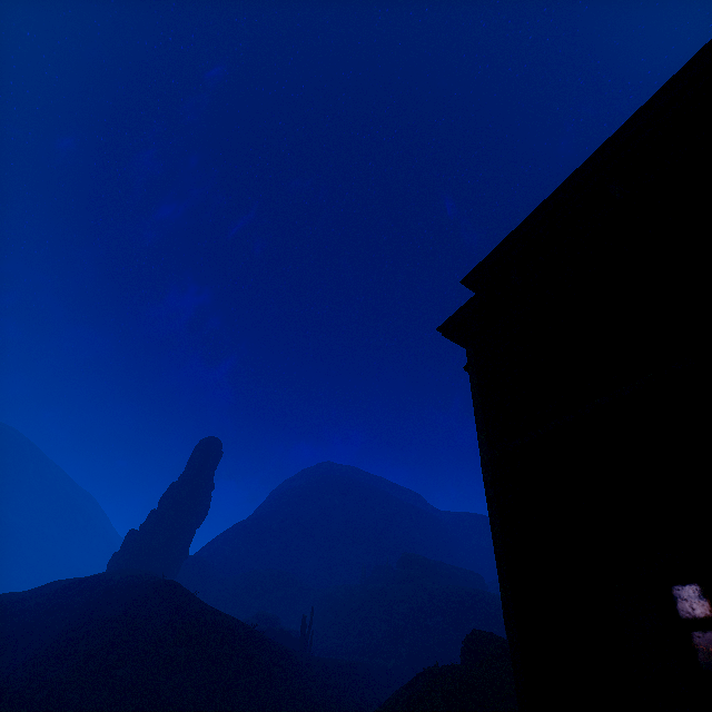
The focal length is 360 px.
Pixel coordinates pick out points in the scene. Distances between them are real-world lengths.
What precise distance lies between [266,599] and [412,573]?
28244 millimetres

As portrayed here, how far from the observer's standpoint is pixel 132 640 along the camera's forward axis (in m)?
31.5

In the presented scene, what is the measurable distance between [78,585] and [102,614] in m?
11.8

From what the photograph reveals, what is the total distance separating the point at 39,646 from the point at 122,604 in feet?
21.9

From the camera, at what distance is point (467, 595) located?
54.2 metres

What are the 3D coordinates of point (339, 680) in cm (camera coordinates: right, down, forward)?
(-168, 3370, 3700)

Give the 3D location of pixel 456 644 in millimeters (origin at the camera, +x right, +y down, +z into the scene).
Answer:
(13221, 37911, 46750)

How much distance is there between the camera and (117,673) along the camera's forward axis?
90.4 feet

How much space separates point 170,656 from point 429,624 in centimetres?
3579

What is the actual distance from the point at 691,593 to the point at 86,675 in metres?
40.7

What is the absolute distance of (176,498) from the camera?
218ft

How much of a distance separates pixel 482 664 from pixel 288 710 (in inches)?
765

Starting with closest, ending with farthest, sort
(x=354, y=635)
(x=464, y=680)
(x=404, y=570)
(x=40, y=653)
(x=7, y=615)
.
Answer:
(x=464, y=680) < (x=40, y=653) < (x=7, y=615) < (x=354, y=635) < (x=404, y=570)

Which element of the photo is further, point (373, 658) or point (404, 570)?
point (404, 570)

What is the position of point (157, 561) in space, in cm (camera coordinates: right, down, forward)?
(-3366, 3479, 6034)

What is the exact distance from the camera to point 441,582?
207 ft

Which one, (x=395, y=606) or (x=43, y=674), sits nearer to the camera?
(x=43, y=674)

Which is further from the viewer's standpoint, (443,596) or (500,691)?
(443,596)

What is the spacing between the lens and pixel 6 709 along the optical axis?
25.2 metres

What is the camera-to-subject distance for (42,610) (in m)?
41.0

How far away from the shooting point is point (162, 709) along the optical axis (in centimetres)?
2531

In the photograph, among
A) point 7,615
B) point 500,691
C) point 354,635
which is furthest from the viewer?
point 354,635

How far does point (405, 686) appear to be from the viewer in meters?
23.3
